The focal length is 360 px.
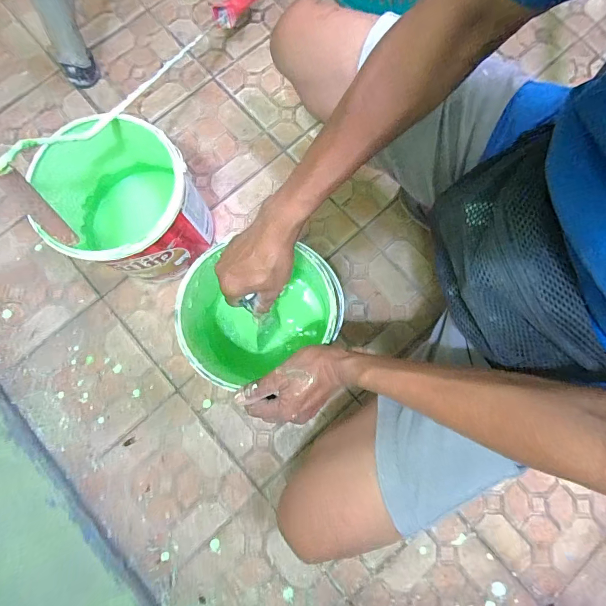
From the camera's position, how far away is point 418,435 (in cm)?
35.9

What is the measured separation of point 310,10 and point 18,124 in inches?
22.58

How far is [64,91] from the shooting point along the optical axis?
65.6 cm

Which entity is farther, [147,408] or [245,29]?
[245,29]

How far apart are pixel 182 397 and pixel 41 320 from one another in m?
0.27

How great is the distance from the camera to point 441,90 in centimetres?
28.3

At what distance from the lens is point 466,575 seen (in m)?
0.54

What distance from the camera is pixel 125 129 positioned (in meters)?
0.48

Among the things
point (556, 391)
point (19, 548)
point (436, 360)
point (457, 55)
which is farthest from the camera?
point (19, 548)

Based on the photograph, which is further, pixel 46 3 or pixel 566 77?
pixel 566 77

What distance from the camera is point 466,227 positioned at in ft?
0.96

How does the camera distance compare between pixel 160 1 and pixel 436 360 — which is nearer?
pixel 436 360

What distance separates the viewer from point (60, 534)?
485 mm

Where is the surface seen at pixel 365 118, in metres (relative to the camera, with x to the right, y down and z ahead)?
(0.052, -0.153, 0.289)

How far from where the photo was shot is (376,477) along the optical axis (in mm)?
373

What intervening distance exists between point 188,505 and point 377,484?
32.7 centimetres

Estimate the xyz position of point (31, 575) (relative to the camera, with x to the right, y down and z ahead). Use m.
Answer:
(-0.305, 0.306, 0.424)

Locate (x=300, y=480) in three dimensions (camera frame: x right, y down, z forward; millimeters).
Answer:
(-3, 205, 426)

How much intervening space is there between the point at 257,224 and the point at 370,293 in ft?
1.01

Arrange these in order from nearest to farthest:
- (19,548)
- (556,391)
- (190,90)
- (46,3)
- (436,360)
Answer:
(556,391)
(436,360)
(19,548)
(46,3)
(190,90)

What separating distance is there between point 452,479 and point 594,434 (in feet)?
0.57

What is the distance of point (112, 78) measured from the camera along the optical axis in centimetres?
66.9

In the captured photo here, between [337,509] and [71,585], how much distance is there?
0.34 metres
